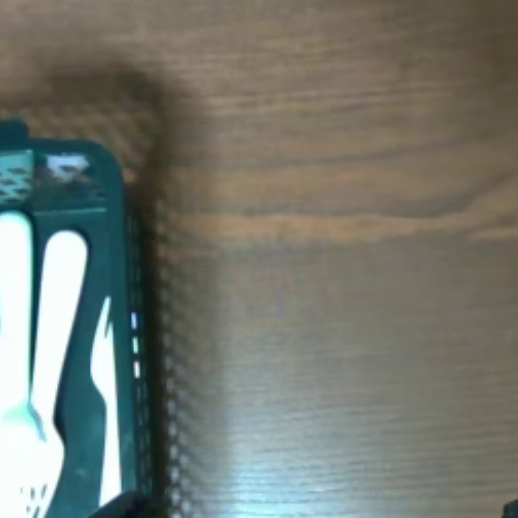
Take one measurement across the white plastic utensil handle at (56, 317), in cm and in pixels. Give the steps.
True size ≈ 10.6 cm
Edges: (41, 427), (69, 230)
Apparent size = √((69 - 41)² + (427 - 230)²) = 199 px
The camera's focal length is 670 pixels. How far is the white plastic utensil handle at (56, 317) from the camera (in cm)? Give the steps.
Distance = focal length · true size / apparent size = 670 · 10.6 / 199 = 35.7 cm
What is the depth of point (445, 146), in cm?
37.1
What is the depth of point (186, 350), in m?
0.371
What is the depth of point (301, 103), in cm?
37.3
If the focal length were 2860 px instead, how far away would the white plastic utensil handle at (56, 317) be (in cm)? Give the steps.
Distance = focal length · true size / apparent size = 2860 · 10.6 / 199 = 152.3 cm
